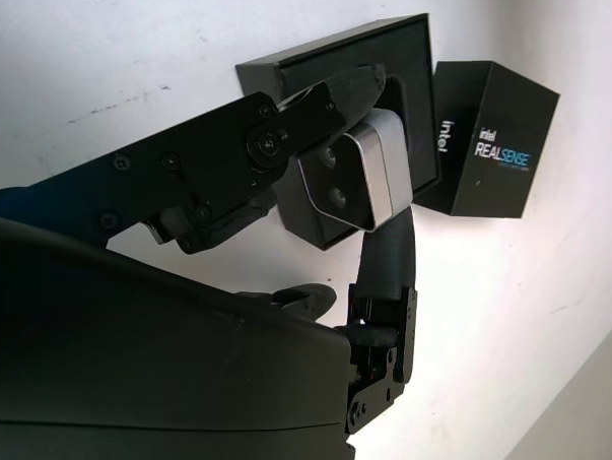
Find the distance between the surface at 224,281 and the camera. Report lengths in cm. 21.0 cm
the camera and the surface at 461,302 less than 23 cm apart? no
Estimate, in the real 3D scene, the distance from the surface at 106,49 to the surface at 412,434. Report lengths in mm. 383 mm
